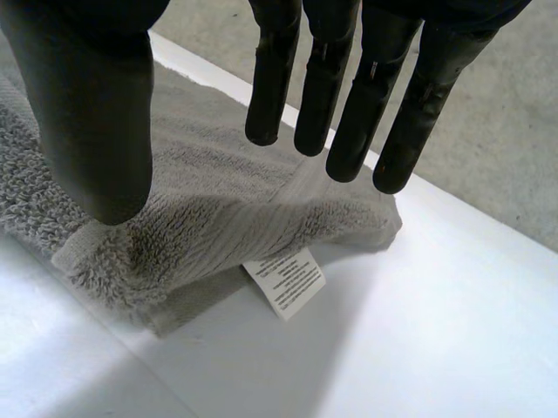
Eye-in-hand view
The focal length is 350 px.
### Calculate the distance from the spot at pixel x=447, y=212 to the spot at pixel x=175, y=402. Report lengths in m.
0.446

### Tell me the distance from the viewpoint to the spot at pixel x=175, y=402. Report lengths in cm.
11.5

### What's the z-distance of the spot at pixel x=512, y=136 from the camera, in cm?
50.1

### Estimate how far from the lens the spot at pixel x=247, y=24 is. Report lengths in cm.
65.5

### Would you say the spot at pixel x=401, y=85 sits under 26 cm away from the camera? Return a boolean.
false

